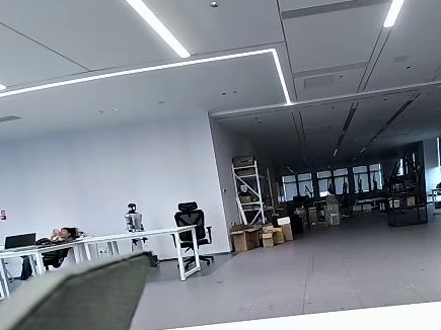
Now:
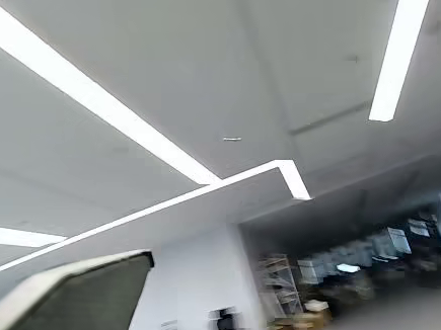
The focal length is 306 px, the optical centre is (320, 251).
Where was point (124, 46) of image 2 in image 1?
out of view
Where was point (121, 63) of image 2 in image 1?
out of view
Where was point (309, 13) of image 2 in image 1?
out of view
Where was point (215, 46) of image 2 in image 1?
out of view
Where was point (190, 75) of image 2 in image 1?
out of view
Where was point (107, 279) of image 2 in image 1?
on the gripper
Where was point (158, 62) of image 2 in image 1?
out of view
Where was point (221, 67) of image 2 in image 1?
out of view
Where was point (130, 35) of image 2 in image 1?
out of view
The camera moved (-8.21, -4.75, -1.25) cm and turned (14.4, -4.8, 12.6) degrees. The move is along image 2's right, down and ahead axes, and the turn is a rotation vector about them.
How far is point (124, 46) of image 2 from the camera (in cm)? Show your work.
Match in image 1: out of view, so can't triangulate
Depth ≈ 181.7 cm
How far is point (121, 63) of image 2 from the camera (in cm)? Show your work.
Match in image 1: out of view, so can't triangulate
Depth ≈ 191.1 cm
